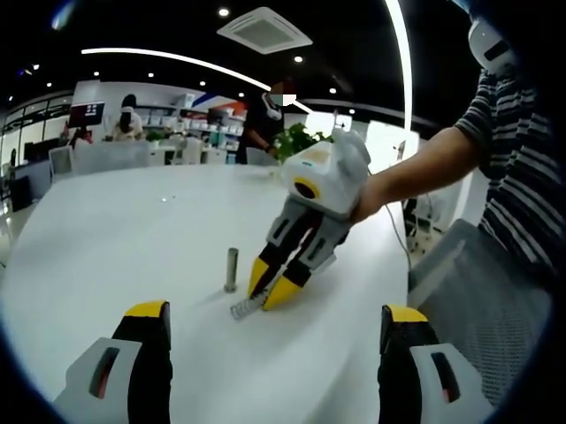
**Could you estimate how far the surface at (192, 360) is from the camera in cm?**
11.6 centimeters

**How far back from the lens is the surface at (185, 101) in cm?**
369.2 centimeters

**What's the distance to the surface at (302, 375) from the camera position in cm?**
12.3 centimeters

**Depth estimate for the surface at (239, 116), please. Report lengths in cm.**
455.8 centimeters

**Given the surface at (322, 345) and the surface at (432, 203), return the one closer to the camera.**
The surface at (322, 345)

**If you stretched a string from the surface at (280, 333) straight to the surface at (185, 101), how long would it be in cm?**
532.5 centimeters

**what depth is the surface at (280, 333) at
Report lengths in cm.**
16.9 centimeters

